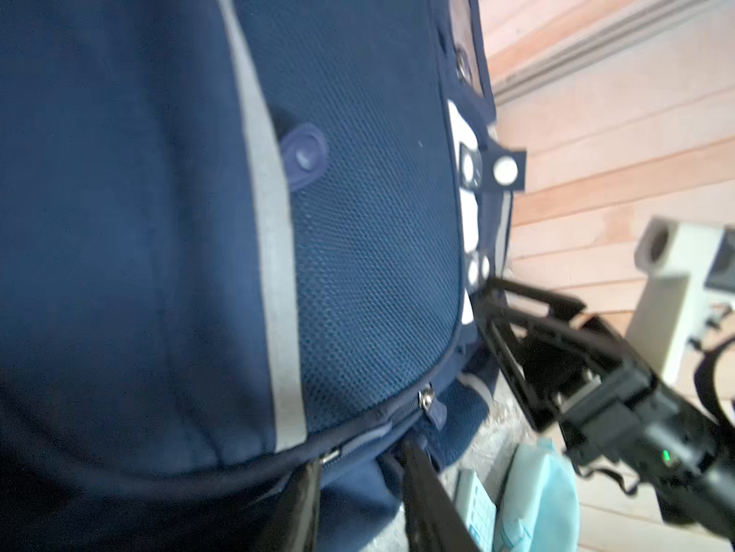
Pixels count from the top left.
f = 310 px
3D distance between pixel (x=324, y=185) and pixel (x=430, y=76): 4.1 in.
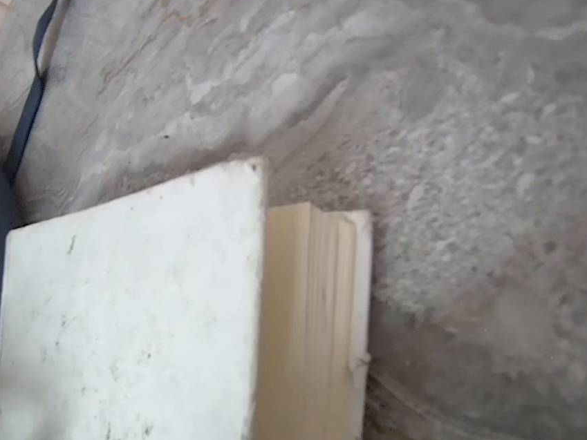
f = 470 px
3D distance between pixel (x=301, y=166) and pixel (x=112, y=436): 3.6 in.
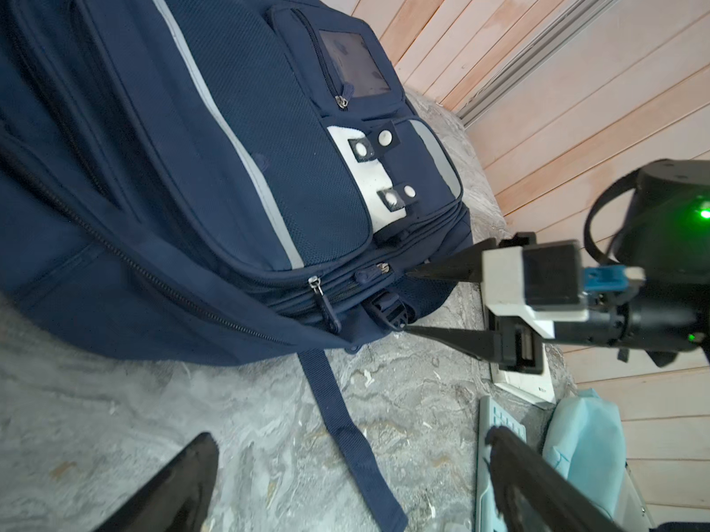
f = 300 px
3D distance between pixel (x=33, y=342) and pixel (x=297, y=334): 5.2 in.
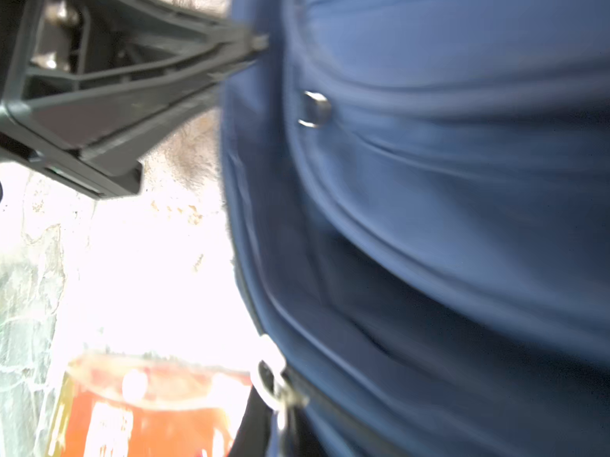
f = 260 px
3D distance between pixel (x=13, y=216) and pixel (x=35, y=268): 4.5 in.
